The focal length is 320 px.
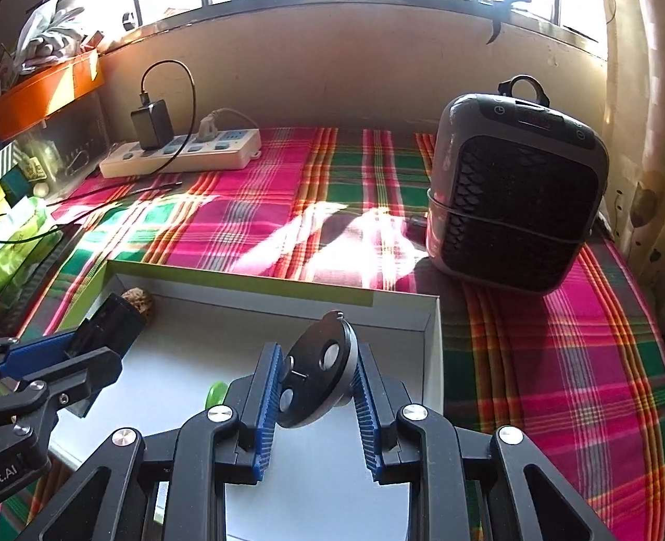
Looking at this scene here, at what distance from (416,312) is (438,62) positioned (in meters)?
0.394

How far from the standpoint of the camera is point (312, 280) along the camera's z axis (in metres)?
0.233

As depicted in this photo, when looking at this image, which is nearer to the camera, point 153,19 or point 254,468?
point 254,468

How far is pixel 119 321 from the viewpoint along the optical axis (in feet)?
0.426

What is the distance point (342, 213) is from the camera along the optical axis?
0.289 m

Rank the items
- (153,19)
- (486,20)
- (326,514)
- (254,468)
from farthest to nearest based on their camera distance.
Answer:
(153,19)
(486,20)
(326,514)
(254,468)

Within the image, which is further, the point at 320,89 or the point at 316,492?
the point at 320,89

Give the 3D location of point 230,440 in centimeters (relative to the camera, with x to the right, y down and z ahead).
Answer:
(-2.5, 4.3, 7.1)

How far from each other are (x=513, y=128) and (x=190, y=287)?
22.5 centimetres

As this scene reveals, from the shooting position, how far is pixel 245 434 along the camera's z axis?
7.2 cm

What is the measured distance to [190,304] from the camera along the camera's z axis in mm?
215

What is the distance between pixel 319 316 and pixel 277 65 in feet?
1.346

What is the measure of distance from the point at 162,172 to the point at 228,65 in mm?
211

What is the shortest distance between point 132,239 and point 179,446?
28.0cm

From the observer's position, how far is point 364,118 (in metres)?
0.457

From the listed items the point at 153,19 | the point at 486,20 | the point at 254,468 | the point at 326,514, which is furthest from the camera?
the point at 153,19

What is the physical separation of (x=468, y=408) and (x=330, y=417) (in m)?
0.080

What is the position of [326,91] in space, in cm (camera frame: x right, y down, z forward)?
(-0.6, -27.2, 43.7)

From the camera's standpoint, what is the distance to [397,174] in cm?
34.4

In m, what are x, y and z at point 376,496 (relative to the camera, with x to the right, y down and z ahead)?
(0.024, 0.112, 0.129)

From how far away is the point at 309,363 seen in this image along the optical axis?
0.109 metres

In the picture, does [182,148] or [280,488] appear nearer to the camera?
[280,488]

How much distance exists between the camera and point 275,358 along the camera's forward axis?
10.7 centimetres
